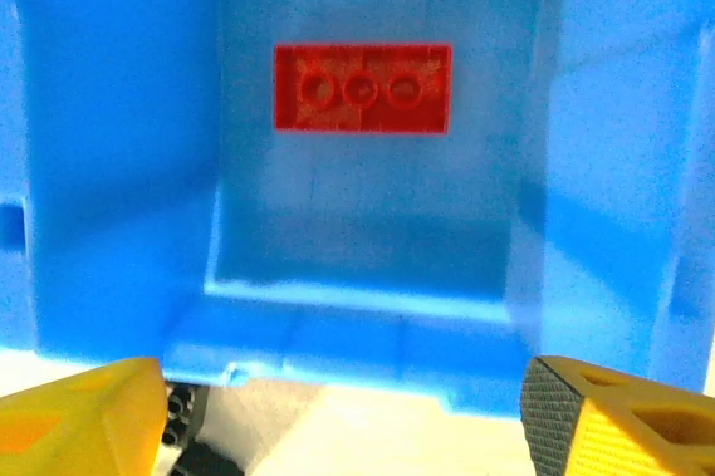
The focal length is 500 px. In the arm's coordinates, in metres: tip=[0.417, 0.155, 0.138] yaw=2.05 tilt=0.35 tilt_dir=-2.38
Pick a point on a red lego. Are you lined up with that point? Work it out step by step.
Red lego: pixel (331, 87)
Where the gripper would land: (372, 247)
Gap right in the image ≈ -0.015 m
Gap up in the image ≈ 0.065 m
Image right, in the arm's axes = (cos(yaw), sin(yaw)) = (cos(2.05), sin(2.05)) = (-0.461, 0.887)
Image up, in the arm's axes = (-sin(yaw), cos(yaw)) = (-0.887, -0.461)
Move = gap right * image right + gap up * image up = -0.015 * (-0.461, 0.887) + 0.065 * (-0.887, -0.461) = (-0.051, -0.043) m
New position = tip + move = (0.417, 0.155) + (-0.051, -0.043) = (0.366, 0.112) m
Distance to move = sqrt((-0.051)^2 + (-0.043)^2) = 0.067 m
Lined up (within 0.02 m)? 0.067 >= 0.02, so no
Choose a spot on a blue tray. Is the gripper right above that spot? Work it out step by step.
Blue tray: pixel (132, 212)
Where the gripper would land: (372, 247)
Gap right in the image ≈ -0.072 m
Gap up in the image ≈ 0.024 m
Image right, in the arm's axes = (cos(yaw), sin(yaw)) = (cos(2.05), sin(2.05)) = (-0.461, 0.887)
Image up, in the arm's axes = (-sin(yaw), cos(yaw)) = (-0.887, -0.461)
Move = gap right * image right + gap up * image up = -0.072 * (-0.461, 0.887) + 0.024 * (-0.887, -0.461) = (0.012, -0.075) m
New position = tip + move = (0.417, 0.155) + (0.012, -0.075) = (0.429, 0.080) m
Distance to move = sqrt(0.012^2 + (-0.075)^2) = 0.076 m
Lined up (within 0.02 m)? 0.076 >= 0.02, so no
